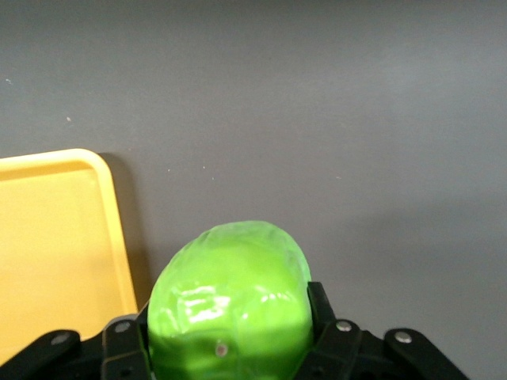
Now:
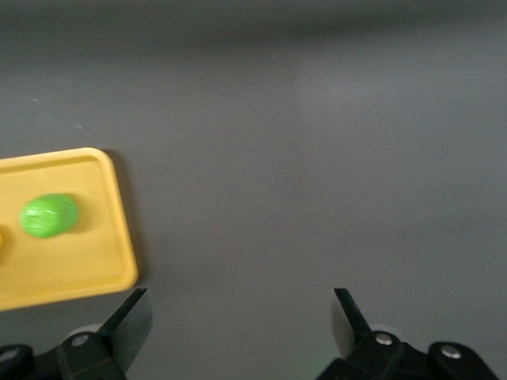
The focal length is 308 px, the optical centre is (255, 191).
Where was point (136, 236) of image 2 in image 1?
[144, 278]
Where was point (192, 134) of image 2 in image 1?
[228, 130]
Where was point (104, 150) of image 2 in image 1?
[100, 154]
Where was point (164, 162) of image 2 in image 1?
[186, 172]
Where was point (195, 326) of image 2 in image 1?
out of view
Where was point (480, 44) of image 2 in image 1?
out of view
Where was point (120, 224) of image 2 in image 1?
[120, 262]
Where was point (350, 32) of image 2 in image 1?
out of view
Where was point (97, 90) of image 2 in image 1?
[95, 67]
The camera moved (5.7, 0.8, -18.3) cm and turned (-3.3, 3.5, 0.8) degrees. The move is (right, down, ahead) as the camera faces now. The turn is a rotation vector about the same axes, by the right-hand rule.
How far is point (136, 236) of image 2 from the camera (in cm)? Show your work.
In image 1: (144, 278)
Lens distortion: small
Without the rotation = (144, 278) rotated by (3.3, -3.5, -0.8) degrees = (125, 263)
Parallax in y = 263 - 236 = 27 px
Pixels from centre = 263 - 191 = 72 px
Depth = (focal length · move down - pixels from centre · move ahead) / parallax = (308 · 0.8 - 72 · (-18.3)) / 27 = (246.4 - (-1317.6)) / 27 = 1564 / 27 = 57.9 cm
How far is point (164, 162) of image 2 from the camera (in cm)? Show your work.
In image 1: (186, 172)
Lens distortion: small
Without the rotation = (186, 172) rotated by (3.3, -3.5, -0.8) degrees = (165, 155)
Parallax in y = 155 - 162 = -7 px, too small to triangulate
Depth by eye ≈ 55.5 cm
